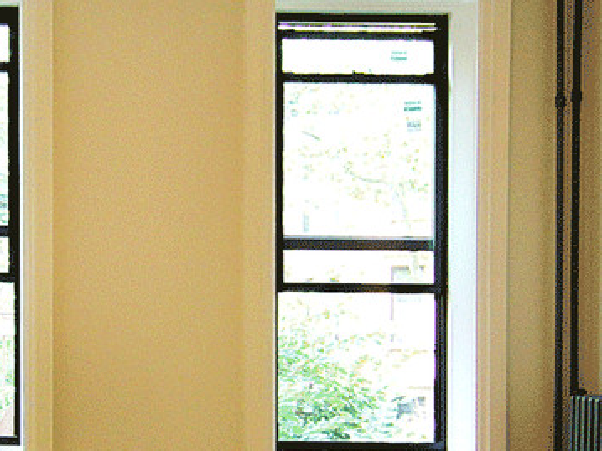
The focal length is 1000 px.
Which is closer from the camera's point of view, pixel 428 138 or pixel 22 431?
pixel 22 431

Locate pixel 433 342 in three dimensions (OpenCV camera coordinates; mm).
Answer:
(658, 608, 5272)

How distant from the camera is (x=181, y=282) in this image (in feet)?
15.4

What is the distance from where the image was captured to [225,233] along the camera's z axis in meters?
4.74

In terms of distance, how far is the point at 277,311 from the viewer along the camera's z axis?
5.06 metres

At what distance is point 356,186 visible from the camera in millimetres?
5250

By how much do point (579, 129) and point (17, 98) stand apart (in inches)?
107

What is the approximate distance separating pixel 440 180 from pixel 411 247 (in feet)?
1.22

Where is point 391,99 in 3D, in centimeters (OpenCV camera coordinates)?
(44, -63, 533)

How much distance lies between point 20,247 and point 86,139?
62 centimetres

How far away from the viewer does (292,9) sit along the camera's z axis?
5.24 metres

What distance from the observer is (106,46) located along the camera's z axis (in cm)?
471

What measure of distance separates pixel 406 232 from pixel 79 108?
1786 mm

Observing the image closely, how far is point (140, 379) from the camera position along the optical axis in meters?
4.60

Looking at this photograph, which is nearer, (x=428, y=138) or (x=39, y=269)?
(x=39, y=269)

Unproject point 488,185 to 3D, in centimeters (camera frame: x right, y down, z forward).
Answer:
(86, -18, 499)

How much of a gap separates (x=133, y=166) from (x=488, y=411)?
80.3 inches

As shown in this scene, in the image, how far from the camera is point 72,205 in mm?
4606

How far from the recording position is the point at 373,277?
17.2ft

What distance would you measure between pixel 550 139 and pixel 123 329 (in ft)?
7.30
